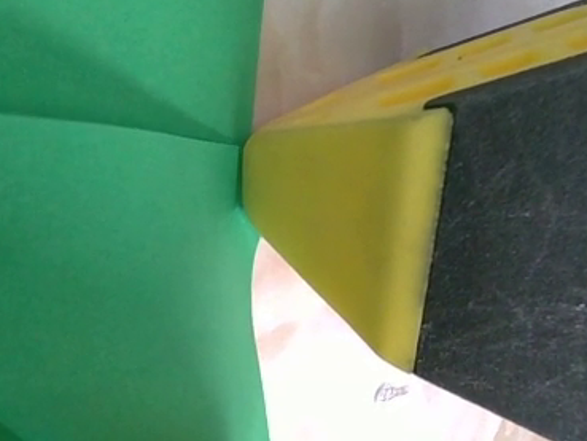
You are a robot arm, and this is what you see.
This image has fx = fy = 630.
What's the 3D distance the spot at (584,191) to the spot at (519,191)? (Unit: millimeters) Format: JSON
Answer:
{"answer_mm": 6}
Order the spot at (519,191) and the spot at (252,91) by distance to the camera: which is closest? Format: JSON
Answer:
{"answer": "spot at (519,191)"}
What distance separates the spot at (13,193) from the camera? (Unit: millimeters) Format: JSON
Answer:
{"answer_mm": 80}
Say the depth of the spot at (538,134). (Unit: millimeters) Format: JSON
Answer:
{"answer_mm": 64}
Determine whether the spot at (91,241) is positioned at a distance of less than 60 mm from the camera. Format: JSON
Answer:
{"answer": false}
